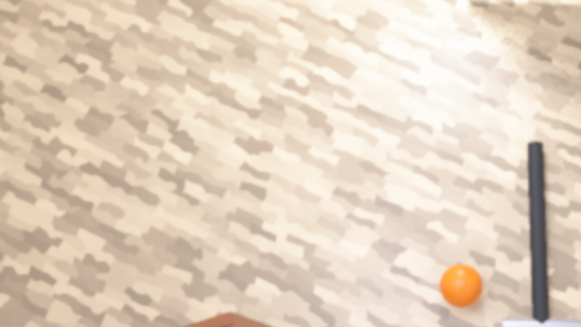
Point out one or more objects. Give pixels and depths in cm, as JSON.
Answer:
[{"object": "hammer", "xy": [538, 262], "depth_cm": 100.6}]

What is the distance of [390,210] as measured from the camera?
1.102 metres

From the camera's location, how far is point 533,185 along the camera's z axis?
104.2 cm

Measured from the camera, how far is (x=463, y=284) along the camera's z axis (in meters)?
0.990

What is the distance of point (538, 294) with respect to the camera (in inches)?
39.09

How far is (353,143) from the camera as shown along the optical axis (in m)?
1.147
